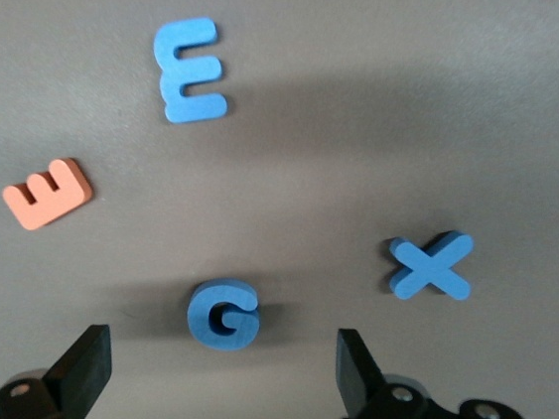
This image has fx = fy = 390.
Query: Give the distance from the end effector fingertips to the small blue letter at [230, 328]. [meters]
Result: 0.012 m
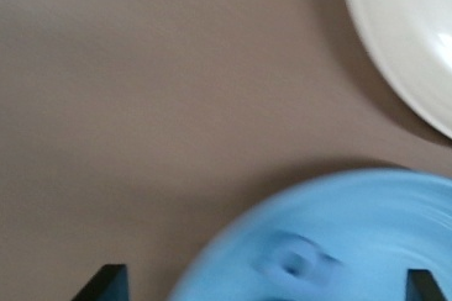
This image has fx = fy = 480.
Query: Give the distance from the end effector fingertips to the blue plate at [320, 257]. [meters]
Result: 0.057 m
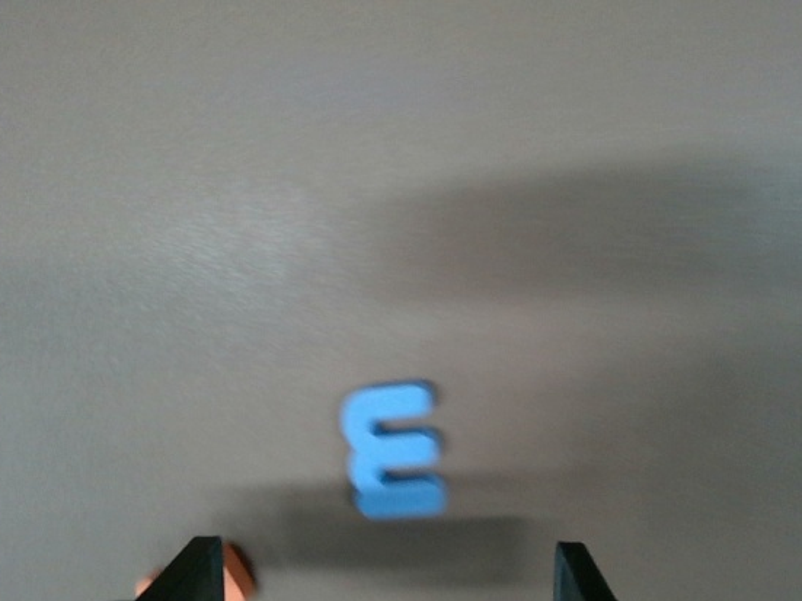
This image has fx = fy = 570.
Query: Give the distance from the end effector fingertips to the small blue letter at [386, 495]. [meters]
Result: 0.022 m
